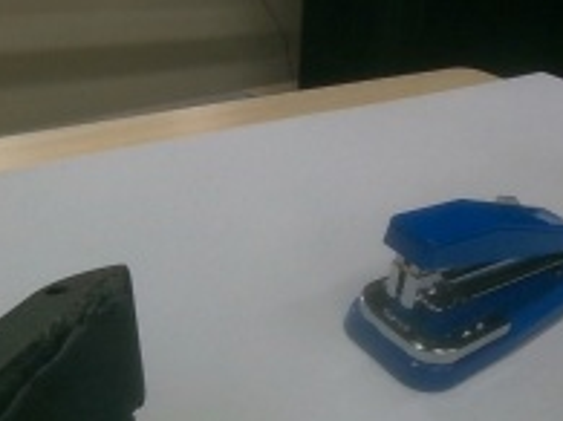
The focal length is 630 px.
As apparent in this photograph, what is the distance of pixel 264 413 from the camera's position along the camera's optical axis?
0.735ft

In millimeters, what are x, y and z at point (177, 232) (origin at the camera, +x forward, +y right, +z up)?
(333, -52, -12)

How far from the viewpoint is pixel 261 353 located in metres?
0.25

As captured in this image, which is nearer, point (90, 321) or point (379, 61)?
point (90, 321)

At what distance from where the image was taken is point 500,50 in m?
1.01

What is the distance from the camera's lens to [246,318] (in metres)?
0.27

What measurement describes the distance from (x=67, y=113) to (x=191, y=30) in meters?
0.38

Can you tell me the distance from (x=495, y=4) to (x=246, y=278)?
87.2 cm

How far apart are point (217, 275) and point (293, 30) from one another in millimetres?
1703

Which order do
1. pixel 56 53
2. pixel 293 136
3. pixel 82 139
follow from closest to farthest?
pixel 293 136 → pixel 82 139 → pixel 56 53

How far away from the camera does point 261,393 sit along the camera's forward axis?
233mm

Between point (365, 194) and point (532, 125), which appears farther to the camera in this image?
point (532, 125)

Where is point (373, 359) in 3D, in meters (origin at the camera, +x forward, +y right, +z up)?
(0.250, 0.038, -0.061)

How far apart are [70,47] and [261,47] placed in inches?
21.51

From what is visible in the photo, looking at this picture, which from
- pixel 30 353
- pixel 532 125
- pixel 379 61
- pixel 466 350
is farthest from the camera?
pixel 379 61

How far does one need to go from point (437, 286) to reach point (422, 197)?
14.5 centimetres

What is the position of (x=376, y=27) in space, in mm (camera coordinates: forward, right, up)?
(1287, 198, 373)

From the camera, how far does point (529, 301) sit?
26.8 cm

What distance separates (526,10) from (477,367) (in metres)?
0.85

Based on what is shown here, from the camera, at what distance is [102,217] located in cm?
34.3

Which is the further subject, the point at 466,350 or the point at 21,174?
the point at 21,174

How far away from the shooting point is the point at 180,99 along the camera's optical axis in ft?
5.75

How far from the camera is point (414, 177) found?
0.41 metres
